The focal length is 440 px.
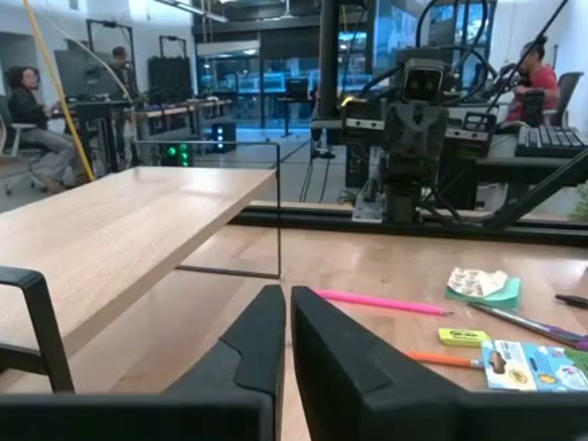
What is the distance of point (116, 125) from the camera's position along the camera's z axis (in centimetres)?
424.7

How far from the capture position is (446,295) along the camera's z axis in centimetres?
54.1

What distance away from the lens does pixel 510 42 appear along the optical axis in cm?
453.4

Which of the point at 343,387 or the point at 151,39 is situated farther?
the point at 151,39

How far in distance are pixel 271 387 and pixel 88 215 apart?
13.43 inches

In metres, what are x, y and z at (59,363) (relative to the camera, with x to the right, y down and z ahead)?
(-0.096, 0.059, 0.168)

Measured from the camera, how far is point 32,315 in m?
0.155

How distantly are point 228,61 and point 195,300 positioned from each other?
421.8 centimetres

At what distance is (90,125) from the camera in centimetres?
417.8

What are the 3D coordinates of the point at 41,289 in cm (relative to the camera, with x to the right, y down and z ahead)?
(-9.6, 2.6, 15.5)

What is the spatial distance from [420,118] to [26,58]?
19.470 feet

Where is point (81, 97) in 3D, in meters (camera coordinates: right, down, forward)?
(-2.118, -1.231, 4.162)

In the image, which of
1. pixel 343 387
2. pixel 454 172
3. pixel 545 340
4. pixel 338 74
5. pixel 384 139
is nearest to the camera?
pixel 343 387

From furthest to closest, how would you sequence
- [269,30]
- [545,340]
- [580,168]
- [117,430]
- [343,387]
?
[269,30] → [580,168] → [545,340] → [343,387] → [117,430]

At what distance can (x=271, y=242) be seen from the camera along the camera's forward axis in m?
0.708

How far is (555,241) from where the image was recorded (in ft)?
2.320

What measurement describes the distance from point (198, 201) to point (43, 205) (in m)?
0.144

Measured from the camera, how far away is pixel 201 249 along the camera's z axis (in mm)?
679

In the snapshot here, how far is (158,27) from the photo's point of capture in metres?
4.515

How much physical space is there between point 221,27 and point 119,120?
137.3cm

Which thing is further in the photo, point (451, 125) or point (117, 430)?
point (451, 125)

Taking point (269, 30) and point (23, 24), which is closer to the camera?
point (269, 30)

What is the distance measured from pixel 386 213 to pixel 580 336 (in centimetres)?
36.8
